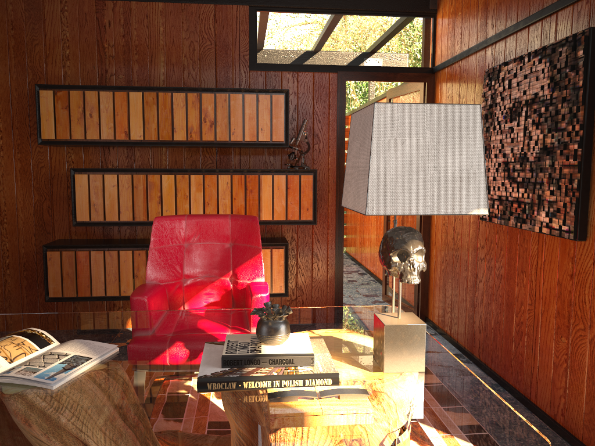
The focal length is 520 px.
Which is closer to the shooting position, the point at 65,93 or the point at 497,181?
the point at 497,181

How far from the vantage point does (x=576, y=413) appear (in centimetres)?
226

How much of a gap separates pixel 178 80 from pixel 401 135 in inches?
111

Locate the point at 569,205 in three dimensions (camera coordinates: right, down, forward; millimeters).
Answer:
(1157, -73, 2189)

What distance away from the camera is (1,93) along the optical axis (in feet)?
11.8

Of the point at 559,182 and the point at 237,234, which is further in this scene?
the point at 237,234

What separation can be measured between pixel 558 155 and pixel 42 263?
340 centimetres

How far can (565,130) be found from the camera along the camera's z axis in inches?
87.2

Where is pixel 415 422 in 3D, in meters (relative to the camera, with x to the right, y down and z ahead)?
(0.27, 0.45, 1.17)

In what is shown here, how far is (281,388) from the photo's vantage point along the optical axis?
1266 millimetres

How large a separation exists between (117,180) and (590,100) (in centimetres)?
277

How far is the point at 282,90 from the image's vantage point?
3.50m

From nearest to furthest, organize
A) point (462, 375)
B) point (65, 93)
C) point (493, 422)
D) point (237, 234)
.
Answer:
point (493, 422) → point (462, 375) → point (237, 234) → point (65, 93)

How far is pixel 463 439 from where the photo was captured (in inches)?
42.9

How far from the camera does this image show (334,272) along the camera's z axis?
13.1ft

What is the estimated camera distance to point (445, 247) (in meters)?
3.72

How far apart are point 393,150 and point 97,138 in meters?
2.66

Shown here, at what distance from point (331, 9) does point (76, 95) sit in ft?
6.19

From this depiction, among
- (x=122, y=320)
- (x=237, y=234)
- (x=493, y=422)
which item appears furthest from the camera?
(x=237, y=234)

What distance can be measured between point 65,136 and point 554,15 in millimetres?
2906

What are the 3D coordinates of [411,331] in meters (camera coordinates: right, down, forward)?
(0.32, 0.30, 1.44)

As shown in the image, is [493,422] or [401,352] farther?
[401,352]

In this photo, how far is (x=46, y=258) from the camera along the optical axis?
3.46 metres
